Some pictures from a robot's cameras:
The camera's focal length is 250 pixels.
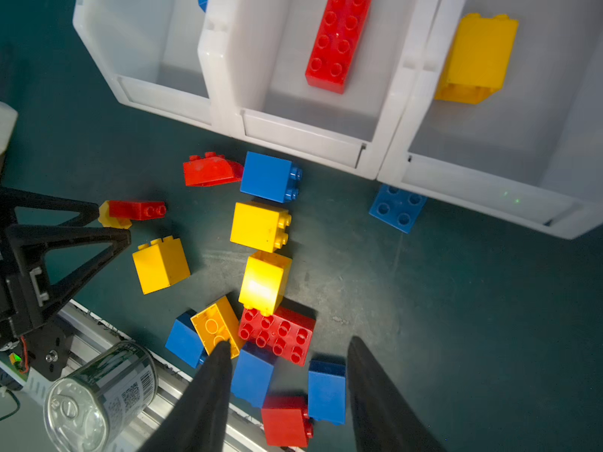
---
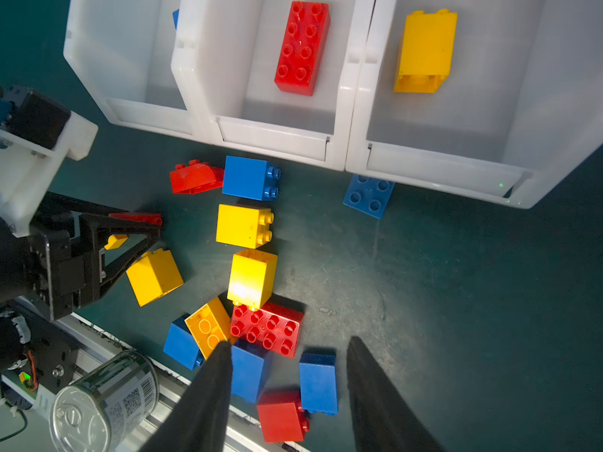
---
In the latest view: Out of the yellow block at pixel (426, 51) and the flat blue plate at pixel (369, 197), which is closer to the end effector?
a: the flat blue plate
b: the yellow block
a
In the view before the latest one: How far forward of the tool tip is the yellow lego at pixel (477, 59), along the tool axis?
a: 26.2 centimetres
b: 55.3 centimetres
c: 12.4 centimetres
c
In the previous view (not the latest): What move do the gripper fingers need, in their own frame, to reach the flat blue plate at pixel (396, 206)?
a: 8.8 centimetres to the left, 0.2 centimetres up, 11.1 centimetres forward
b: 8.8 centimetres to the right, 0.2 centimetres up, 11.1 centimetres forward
b
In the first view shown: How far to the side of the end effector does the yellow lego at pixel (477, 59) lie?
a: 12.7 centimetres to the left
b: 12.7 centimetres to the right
b
